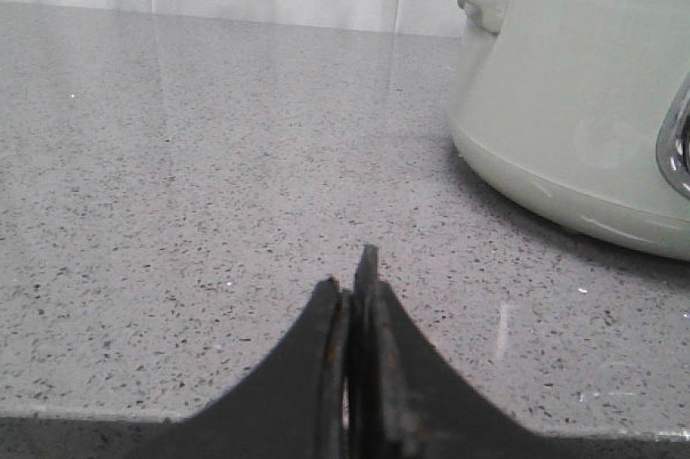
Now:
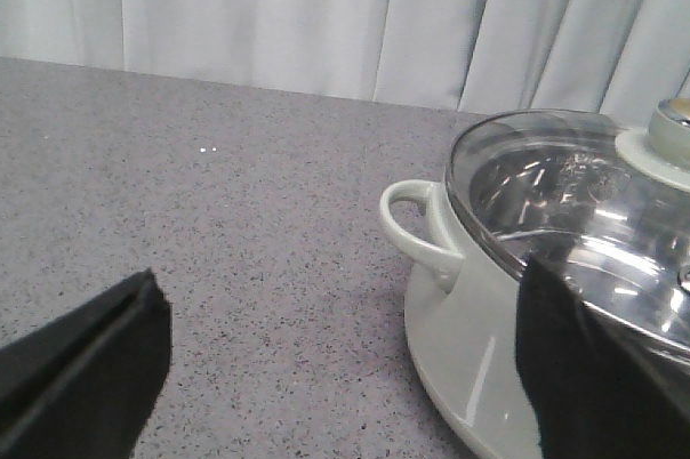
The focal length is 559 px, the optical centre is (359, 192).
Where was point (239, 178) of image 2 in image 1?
[269, 72]
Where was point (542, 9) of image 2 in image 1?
out of view
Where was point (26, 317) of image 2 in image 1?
[69, 142]
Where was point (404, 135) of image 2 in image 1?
[429, 51]
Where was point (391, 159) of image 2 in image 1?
[418, 63]
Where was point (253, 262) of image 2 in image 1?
[289, 116]
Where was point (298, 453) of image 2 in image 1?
[351, 221]
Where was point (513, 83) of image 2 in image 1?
hidden
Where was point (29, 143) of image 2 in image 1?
[64, 51]
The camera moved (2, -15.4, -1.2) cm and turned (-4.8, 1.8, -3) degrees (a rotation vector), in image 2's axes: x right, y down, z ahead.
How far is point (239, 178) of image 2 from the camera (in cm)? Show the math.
Same point in image 1: (269, 72)
Lens distortion: small
Without the rotation = (269, 72) rotated by (4.8, -1.8, 3) degrees = (257, 16)
Parallax in y = 16 − 178 = -162 px
Pixels from centre = 16 − 192 = -176 px
Depth = (focal length × move down − pixels from centre × move ahead) / parallax = (559 × (-15.4) − (-176) × (-1.2)) / (-162) = (-8608.6 − 211.2) / (-162) = -8819.8 / (-162) = 54.4 cm
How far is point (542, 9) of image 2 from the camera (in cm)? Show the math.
Same point in image 1: out of view, so can't triangulate
Depth by eye ≈ 68.6 cm
